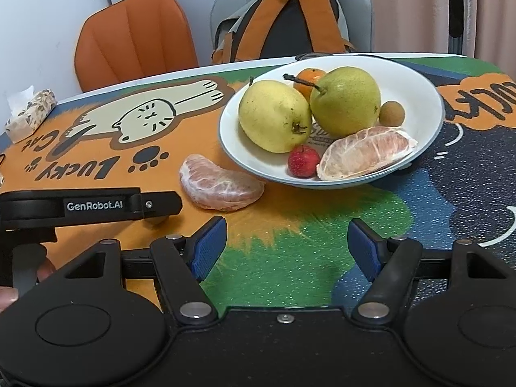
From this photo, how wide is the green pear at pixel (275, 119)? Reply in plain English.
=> I'd estimate 6.6 cm.
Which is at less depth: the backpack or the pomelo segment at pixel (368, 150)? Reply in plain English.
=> The pomelo segment is the nearer one.
